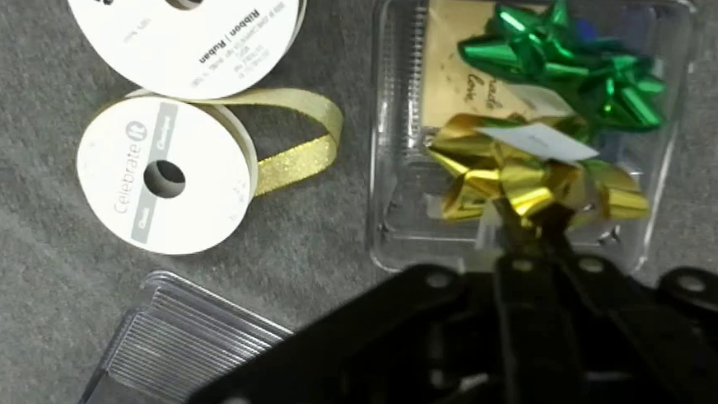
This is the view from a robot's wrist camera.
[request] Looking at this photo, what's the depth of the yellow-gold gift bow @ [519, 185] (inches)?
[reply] 6.2 inches
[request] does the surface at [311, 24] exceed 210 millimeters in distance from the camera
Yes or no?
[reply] yes
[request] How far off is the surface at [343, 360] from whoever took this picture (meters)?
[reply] 0.097 meters
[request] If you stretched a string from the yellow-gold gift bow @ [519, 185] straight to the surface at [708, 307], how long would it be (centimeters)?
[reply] 5.8 centimeters
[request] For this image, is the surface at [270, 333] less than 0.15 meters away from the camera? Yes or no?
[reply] no
